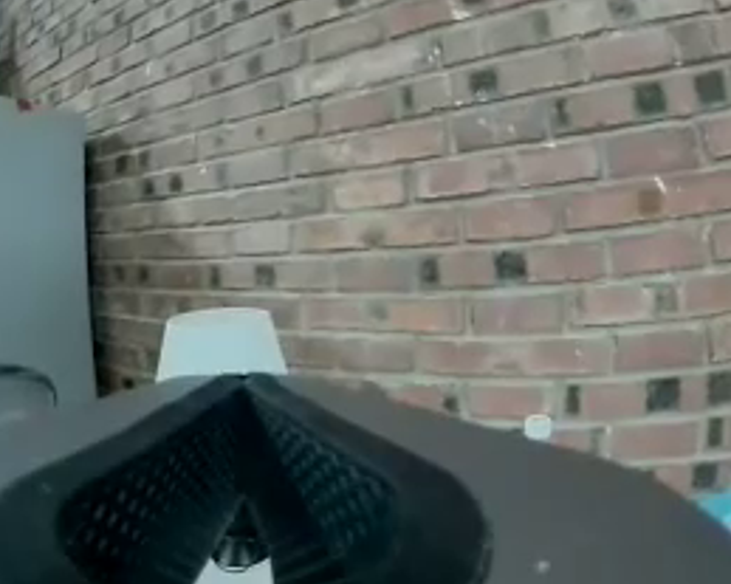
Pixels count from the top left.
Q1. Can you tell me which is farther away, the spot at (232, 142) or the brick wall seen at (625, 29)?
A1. The spot at (232, 142)

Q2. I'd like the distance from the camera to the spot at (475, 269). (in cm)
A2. About 56.9 cm

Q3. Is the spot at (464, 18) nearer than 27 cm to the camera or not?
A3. No

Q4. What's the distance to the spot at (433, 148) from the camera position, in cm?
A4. About 55.5 cm

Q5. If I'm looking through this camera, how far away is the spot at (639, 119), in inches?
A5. About 18.4 in

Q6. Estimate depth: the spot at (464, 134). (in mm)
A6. About 539 mm

